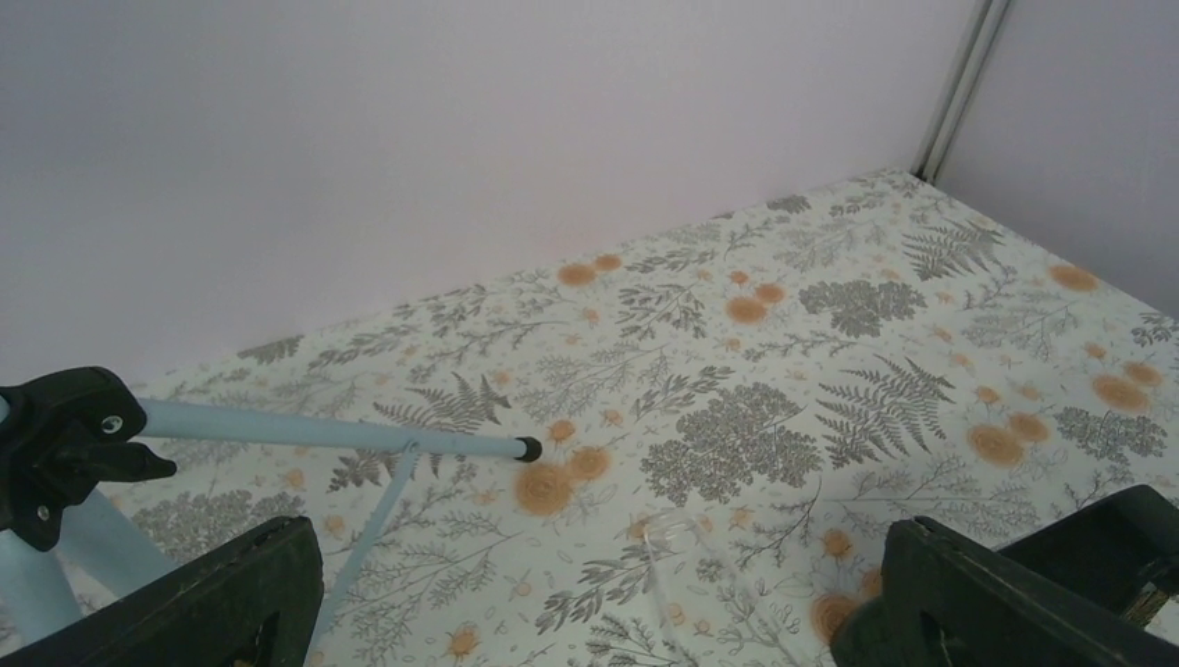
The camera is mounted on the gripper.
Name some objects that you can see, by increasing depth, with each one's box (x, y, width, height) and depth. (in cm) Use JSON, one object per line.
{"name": "black plastic object", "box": [0, 367, 177, 185], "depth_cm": 17.7}
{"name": "light blue metal stand", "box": [0, 399, 530, 249], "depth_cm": 20.1}
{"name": "clear plastic tube", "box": [644, 509, 157, 158], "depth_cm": 40.7}

